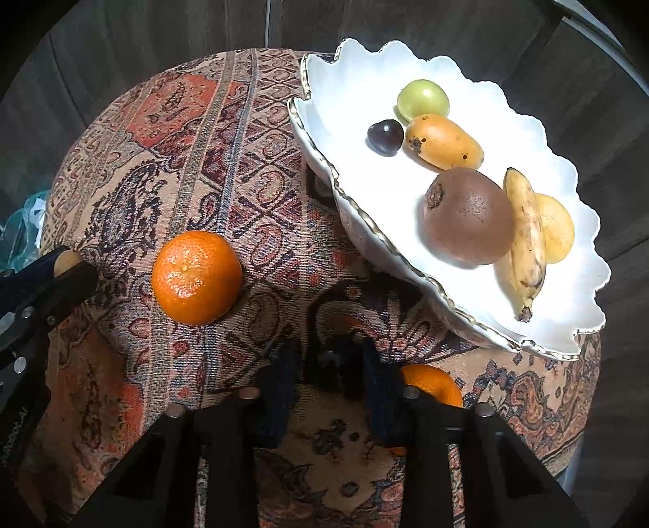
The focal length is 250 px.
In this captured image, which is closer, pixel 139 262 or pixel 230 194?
pixel 139 262

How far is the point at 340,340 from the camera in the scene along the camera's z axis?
13.0cm

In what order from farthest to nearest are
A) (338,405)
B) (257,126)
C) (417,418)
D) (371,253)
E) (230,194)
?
(257,126) > (230,194) > (338,405) > (371,253) > (417,418)

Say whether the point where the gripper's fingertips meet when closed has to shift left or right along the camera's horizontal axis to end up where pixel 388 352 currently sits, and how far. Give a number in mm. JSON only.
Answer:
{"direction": "right", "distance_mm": 32}

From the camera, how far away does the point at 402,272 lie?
8.6 centimetres

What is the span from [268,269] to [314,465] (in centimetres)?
11.0

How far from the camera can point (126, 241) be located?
122 mm

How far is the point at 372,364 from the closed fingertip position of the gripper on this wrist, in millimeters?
39

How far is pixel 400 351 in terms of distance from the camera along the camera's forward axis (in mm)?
132

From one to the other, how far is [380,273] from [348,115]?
4.56 inches

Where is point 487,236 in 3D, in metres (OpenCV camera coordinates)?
(0.087, -0.023, 0.116)

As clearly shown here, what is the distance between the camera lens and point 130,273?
0.384 ft

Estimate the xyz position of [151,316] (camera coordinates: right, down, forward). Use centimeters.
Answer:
(-9.9, 2.1, 11.4)

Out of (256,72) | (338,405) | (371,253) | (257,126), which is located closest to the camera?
(371,253)

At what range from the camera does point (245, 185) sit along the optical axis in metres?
0.150

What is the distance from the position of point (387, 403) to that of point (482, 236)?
0.100m

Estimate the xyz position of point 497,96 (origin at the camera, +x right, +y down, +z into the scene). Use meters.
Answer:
(0.183, -0.197, 0.169)

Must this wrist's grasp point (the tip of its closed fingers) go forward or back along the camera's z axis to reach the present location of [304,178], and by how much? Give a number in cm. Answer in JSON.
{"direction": "forward", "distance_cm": 2.9}

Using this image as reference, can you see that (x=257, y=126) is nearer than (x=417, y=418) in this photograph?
No

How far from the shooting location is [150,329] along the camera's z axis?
0.365ft

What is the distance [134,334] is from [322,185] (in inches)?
5.91

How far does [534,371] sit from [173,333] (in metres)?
0.254

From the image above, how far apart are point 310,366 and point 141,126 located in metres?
0.250

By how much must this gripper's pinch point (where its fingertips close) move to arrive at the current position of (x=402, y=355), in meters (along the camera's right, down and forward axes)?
(0.041, 0.007, 0.003)

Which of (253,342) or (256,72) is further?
(256,72)

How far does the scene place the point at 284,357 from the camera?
102mm

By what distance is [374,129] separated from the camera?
0.506 feet
